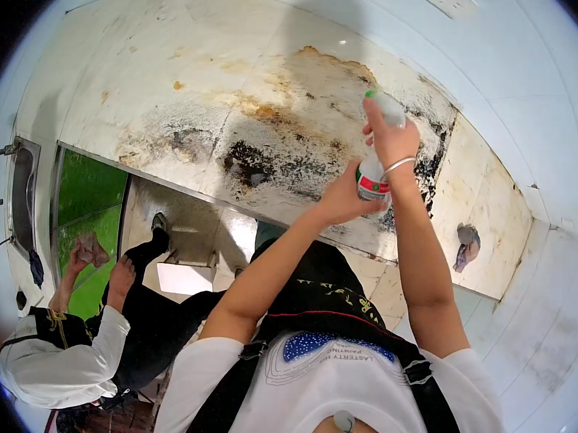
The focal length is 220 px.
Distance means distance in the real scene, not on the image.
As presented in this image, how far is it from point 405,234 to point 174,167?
51.4cm

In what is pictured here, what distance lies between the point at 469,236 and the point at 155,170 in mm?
1016

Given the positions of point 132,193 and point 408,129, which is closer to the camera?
point 408,129

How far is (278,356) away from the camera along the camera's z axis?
8.66 inches

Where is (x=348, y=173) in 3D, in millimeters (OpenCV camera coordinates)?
(98, -72, 361)

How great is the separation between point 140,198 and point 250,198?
42.61 inches

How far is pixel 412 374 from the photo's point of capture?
0.171m

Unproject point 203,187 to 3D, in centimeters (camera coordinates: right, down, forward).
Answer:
(-20.6, -7.2, 50.9)

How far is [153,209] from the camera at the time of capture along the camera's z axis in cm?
119.2

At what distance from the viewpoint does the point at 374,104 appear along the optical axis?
27.1 centimetres

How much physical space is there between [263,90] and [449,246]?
0.781m

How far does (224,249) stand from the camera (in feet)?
4.370

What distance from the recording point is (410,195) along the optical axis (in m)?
0.267

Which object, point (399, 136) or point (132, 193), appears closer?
point (399, 136)

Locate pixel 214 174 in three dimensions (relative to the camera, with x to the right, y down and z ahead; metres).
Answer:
(-0.177, -0.100, 0.507)

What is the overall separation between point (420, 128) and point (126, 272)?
3.192ft

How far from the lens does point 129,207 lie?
1.196 meters

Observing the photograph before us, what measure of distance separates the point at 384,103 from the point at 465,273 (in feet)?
2.811

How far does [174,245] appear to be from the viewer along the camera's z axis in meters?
1.295

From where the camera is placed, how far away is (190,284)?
1.029 m
